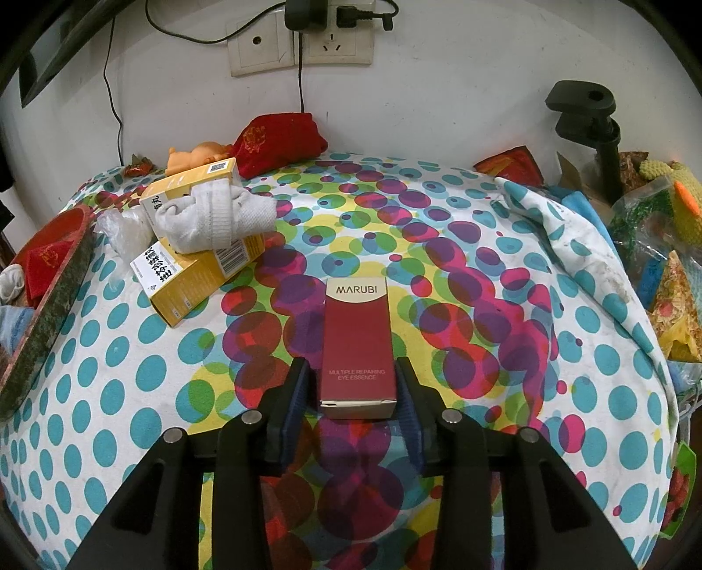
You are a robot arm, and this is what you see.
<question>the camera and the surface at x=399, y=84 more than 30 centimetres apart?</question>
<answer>Nope.</answer>
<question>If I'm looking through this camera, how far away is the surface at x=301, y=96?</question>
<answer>Approximately 16 centimetres.</answer>
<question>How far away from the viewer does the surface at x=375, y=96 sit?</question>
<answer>Looks like 16 centimetres.</answer>
